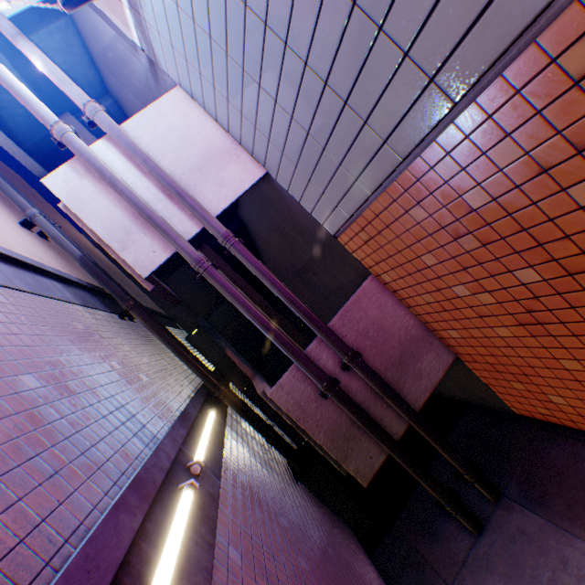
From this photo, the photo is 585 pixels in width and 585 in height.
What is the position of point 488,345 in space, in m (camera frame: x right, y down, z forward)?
(2.86, 0.77, 4.26)

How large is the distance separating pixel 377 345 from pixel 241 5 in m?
4.67

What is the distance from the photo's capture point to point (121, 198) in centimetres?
448

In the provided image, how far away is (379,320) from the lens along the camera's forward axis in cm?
498

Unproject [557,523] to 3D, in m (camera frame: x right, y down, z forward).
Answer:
(3.34, 2.91, 3.69)

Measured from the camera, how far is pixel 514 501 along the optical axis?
167 inches

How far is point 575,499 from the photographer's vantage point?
12.2ft

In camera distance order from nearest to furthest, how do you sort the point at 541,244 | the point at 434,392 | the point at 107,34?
the point at 541,244 → the point at 107,34 → the point at 434,392

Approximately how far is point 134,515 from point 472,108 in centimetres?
348

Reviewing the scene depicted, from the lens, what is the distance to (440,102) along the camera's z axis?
7.67 feet

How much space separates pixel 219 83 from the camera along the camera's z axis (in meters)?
4.14

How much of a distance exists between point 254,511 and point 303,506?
6.62ft

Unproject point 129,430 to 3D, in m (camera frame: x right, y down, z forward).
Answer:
(-1.39, 1.17, 2.49)

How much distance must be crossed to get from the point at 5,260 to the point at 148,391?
88.7 inches

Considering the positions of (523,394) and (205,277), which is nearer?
(205,277)

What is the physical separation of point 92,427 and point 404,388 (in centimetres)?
434

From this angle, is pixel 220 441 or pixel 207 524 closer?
pixel 207 524

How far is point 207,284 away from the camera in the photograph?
13.8 meters

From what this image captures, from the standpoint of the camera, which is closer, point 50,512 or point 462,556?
point 50,512

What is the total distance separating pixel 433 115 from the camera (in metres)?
2.44

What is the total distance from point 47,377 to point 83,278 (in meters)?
4.57

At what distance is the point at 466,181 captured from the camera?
2.67 m

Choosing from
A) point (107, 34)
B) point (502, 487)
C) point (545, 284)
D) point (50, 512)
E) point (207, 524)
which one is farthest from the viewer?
point (107, 34)
